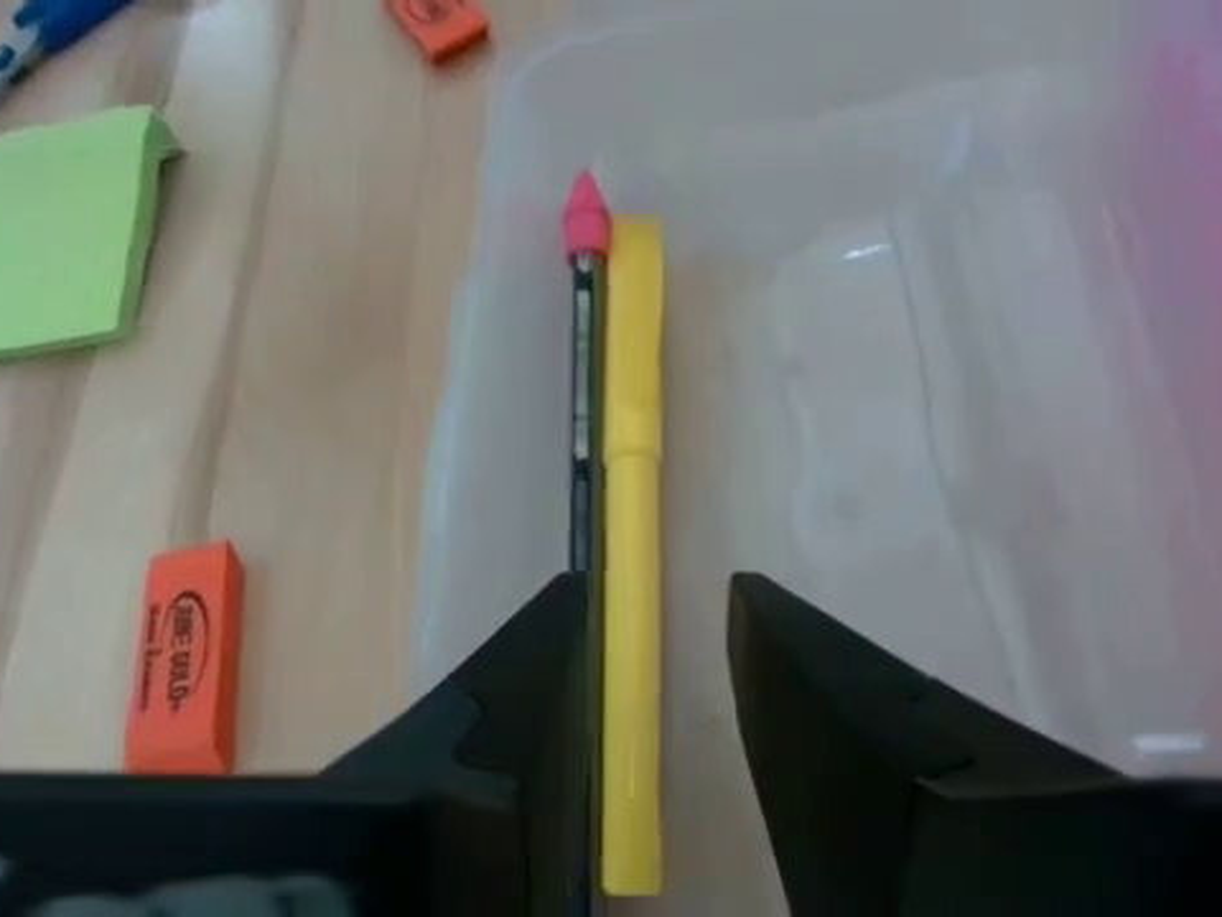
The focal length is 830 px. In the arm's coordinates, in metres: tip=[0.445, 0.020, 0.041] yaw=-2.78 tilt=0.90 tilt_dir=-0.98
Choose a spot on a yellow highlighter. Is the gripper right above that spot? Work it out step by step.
Yellow highlighter: pixel (632, 551)
Spot straight below the gripper: (702, 682)
Offset right in the picture ≈ -0.010 m
Offset up in the picture ≈ 0.022 m
Picture right, in the arm's axes = (cos(yaw), sin(yaw)) = (cos(-2.78), sin(-2.78)) = (-0.935, -0.354)
Picture up, in the arm's axes = (-sin(yaw), cos(yaw)) = (0.354, -0.935)
Move = offset right · picture right + offset up · picture up = -0.010 · (-0.935, -0.354) + 0.022 · (0.354, -0.935) = (0.017, -0.017) m
New position = tip + move = (0.445, 0.020) + (0.017, -0.017) = (0.462, 0.003) m
Length of the move = √(0.017² + (-0.017)²) = 0.024 m
Lined up (within 0.02 m)? 0.024 ≥ 0.02, so no
